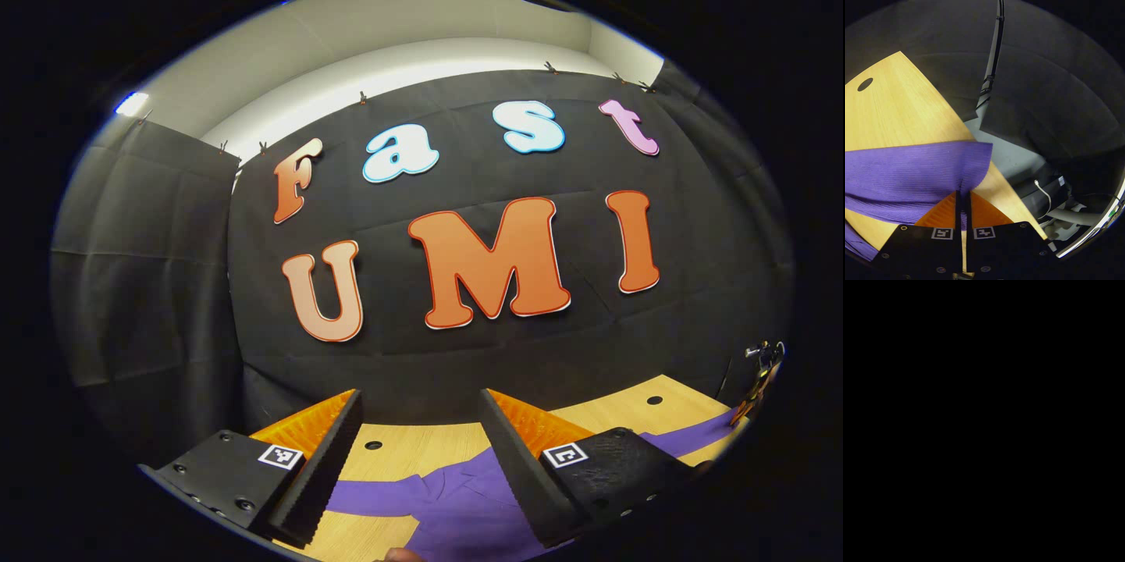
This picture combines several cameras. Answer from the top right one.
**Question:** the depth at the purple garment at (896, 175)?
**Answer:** around 0.119m

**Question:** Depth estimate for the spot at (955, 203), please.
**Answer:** around 0.098m

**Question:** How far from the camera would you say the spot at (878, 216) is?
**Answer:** around 0.086m

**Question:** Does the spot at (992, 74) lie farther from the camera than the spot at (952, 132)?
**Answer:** yes

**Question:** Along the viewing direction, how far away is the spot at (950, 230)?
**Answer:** around 0.056m

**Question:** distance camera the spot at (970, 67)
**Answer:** around 0.454m

